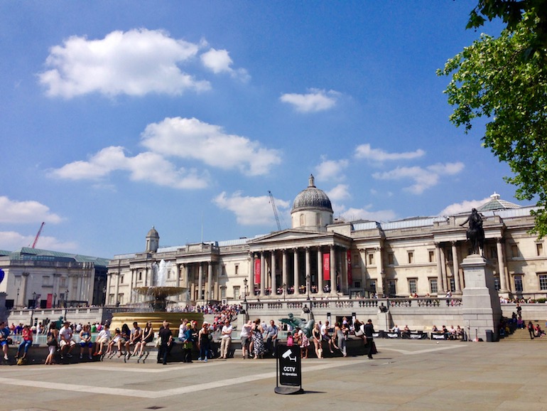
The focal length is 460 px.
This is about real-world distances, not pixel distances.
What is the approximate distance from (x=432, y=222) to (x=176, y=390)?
213ft

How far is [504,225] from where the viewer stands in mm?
62594

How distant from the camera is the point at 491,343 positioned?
29219 mm

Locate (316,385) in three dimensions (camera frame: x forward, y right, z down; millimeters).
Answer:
(11789, 1105, 4611)

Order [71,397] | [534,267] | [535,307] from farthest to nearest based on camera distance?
1. [534,267]
2. [535,307]
3. [71,397]

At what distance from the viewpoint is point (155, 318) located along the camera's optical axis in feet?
88.4

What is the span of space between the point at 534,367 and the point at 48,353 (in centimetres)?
1909

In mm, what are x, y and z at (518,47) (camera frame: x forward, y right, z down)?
(19234, 10293, -6599)

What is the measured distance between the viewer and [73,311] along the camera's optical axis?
59156 mm

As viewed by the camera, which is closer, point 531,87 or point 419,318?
point 531,87

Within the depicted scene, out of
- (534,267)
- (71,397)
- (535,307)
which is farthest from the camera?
(534,267)

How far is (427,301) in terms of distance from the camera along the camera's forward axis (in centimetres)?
3906

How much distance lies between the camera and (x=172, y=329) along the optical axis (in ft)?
85.1

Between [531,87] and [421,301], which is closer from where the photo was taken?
[531,87]

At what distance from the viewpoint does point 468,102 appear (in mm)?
22172

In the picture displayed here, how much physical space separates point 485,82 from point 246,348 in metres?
16.3

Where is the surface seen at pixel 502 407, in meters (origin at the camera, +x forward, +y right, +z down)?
(8.39, 4.19, 3.70)

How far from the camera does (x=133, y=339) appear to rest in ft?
67.4

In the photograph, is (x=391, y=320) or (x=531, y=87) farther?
(x=391, y=320)

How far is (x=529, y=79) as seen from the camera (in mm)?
18172

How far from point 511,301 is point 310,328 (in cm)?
3052

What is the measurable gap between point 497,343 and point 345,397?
22844 millimetres

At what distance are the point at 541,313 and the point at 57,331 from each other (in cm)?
3769
